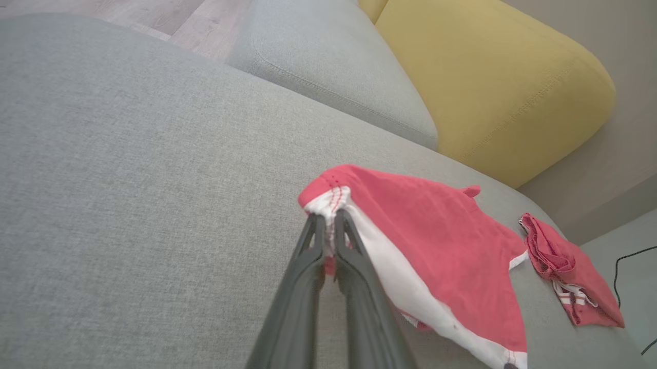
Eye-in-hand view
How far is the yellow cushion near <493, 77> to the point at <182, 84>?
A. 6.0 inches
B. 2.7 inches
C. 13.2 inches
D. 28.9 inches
D
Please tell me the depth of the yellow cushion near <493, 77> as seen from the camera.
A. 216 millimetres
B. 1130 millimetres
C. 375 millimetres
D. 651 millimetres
D
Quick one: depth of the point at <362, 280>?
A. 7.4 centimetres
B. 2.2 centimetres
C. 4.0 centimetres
A
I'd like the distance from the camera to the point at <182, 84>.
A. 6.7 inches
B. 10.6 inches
B
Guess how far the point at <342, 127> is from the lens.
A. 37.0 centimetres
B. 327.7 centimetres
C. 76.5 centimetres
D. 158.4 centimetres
A
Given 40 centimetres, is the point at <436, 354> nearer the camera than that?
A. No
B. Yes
B
